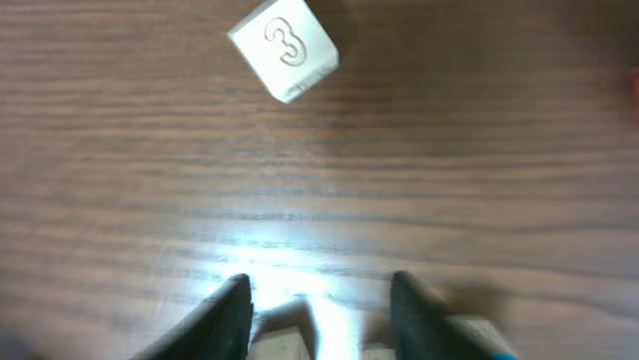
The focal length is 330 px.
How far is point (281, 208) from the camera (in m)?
0.164
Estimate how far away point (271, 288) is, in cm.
17.1
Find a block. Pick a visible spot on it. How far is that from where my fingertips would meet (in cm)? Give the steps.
Where the fingertips would meet: at (315, 297), depth ≈ 9.5 cm
Block: at (281, 39), depth ≈ 12.4 cm
Ahead = object depth − fingertip depth = 12.4 − 9.5 = 2.9 cm
Right of the fingertips ≈ -1.3 cm
Down from the fingertips ≈ -8.8 cm
Total distance = √(ahead² + right² + down²) = √(2.9² + (-1.3)² + (-8.8)²) = 9.4 cm
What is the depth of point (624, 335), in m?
0.165
